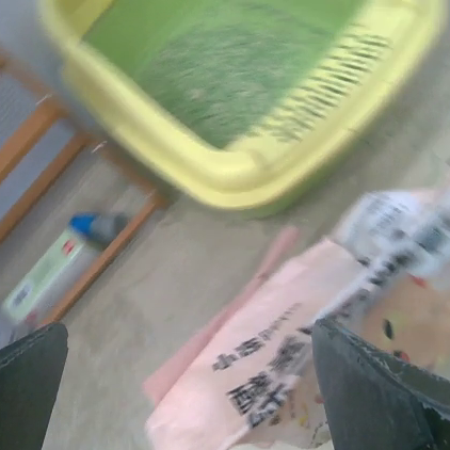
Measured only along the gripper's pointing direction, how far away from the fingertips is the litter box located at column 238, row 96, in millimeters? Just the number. 384
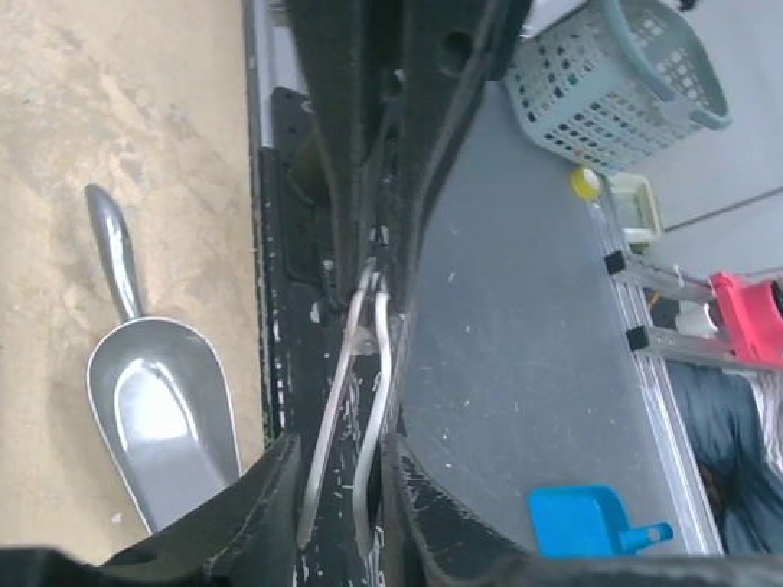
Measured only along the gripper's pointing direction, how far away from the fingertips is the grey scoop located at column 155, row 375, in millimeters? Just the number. 153
